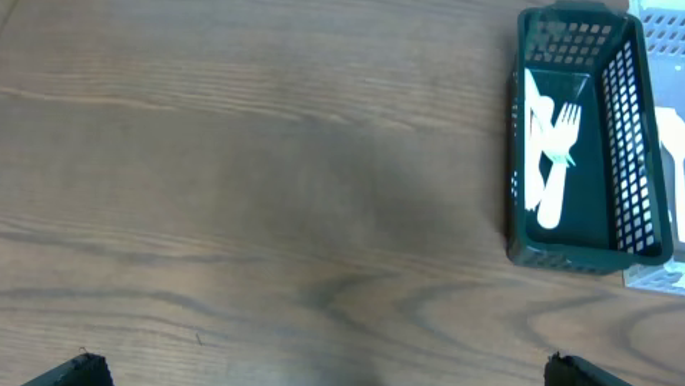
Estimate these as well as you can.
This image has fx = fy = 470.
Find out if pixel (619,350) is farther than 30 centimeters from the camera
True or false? True
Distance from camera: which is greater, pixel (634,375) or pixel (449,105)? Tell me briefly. Of pixel (634,375) and pixel (449,105), the camera is farther from pixel (449,105).
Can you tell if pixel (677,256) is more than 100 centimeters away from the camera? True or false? False
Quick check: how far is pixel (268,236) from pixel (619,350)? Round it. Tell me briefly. The distance from pixel (268,236) to pixel (619,350) is 37 centimeters.
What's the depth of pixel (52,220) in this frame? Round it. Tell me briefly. The distance from the camera to pixel (52,220) is 51 centimeters.
